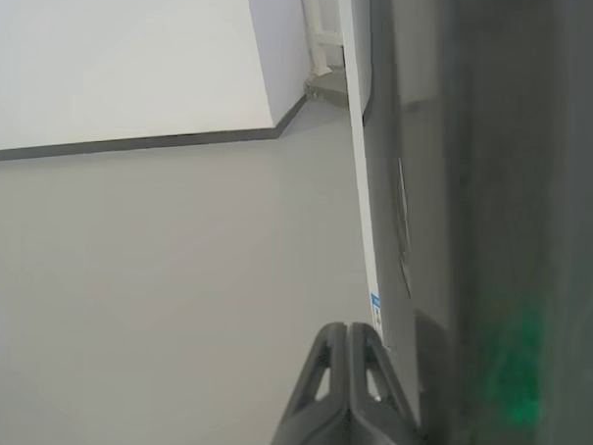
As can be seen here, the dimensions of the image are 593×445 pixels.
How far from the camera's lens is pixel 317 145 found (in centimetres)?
162.6

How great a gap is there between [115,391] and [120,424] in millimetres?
75

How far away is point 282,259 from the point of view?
1.02 meters

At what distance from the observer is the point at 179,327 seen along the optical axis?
858mm

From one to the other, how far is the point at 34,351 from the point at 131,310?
17.5cm

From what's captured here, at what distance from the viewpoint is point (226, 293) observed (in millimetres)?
934

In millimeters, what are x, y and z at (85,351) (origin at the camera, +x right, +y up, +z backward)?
(-366, -225, -841)

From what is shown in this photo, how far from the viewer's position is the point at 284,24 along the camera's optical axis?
5.883 ft

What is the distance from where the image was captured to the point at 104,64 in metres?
1.81

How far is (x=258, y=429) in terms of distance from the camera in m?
0.63

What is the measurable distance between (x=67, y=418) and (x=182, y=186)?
86.5cm

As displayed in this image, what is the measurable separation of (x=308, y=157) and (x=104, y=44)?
86.2 cm

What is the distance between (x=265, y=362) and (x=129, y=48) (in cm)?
141.7

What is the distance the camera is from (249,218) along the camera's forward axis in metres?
1.22

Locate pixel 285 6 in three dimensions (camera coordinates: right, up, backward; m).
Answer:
(-0.039, 0.775, -1.789)

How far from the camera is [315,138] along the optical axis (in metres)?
1.68

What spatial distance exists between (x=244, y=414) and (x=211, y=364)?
0.13 metres

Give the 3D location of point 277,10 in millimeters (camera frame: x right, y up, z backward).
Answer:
(-65, 740, -1740)
